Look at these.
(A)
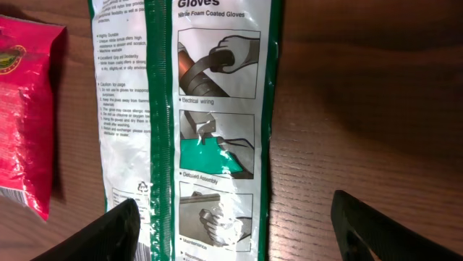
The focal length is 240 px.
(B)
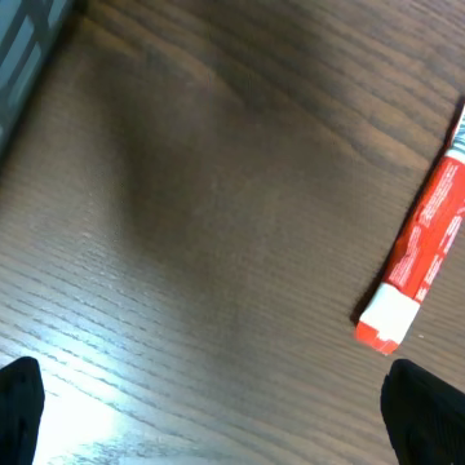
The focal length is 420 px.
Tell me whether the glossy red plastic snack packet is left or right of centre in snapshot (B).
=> right
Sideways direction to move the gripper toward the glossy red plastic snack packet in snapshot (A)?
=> left
